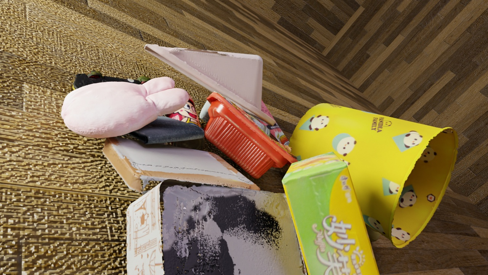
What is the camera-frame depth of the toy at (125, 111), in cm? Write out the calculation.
Edges: (60, 114), (187, 101)
Real size parallel to the image plane ≈ 17.0 cm
Size in pixels = √((187 − 60)² + (114 − 101)²) = 128 px
Focal length ≈ 350 px
Depth = focal length × real size / size in pixels = 350 × 17.0 / 128 = 46.5 cm
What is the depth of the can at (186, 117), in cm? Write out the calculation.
Edges: (189, 95), (203, 149)
Real size parallel to the image plane ≈ 9.7 cm
Size in pixels = √((203 − 189)² + (149 − 95)²) = 56 px
Depth = focal length × real size / size in pixels = 350 × 9.7 / 56 = 60.6 cm
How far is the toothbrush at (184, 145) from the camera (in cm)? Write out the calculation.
Edges: (160, 144), (160, 212)
Real size parallel to the image plane ≈ 9.6 cm
Size in pixels = 212 − 144 = 68 px
Depth = focal length × real size / size in pixels = 350 × 9.6 / 68 = 49.4 cm
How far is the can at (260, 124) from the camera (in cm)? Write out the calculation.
Edges: (199, 115), (270, 132)
Real size parallel to the image plane ≈ 15.4 cm
Size in pixels = √((270 − 199)² + (132 − 115)²) = 73 px
Depth = focal length × real size / size in pixels = 350 × 15.4 / 73 = 73.8 cm
